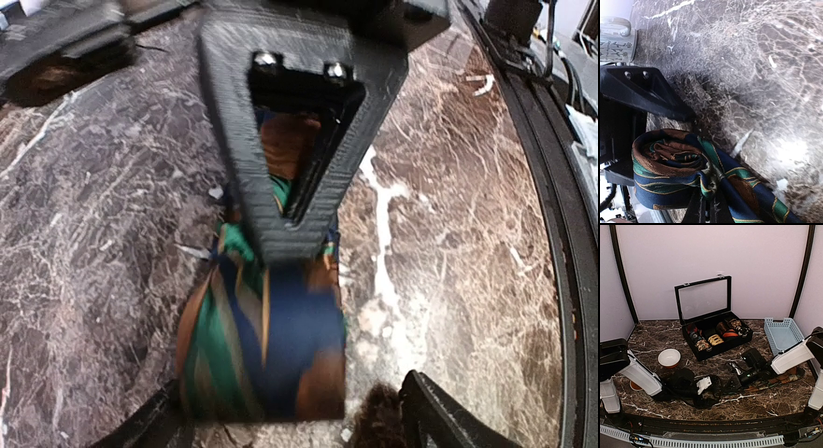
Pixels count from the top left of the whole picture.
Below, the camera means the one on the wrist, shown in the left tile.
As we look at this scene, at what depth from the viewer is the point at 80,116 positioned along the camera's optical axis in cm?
18.2

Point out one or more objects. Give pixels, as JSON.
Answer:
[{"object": "flat tie", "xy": [272, 346]}]

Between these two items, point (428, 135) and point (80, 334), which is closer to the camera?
point (80, 334)

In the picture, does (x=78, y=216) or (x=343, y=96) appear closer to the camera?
(x=343, y=96)

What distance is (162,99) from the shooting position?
0.615 feet

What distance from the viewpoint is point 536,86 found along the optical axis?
9.01 inches

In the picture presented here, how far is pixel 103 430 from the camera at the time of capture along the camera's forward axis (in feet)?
0.285

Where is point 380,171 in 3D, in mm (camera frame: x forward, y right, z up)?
(155, 45, 27)

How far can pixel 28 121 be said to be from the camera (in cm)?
18.3

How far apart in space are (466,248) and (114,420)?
163 mm

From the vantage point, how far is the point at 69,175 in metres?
0.152

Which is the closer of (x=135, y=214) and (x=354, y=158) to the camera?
(x=354, y=158)

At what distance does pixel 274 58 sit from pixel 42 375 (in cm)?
14.8

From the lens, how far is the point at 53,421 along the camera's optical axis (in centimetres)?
8.5

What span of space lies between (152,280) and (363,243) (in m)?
0.089

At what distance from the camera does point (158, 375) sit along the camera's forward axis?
3.98 inches

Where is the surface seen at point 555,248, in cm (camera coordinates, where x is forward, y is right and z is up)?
(13.2, 14.4, -1.3)

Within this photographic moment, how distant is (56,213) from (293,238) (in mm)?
132
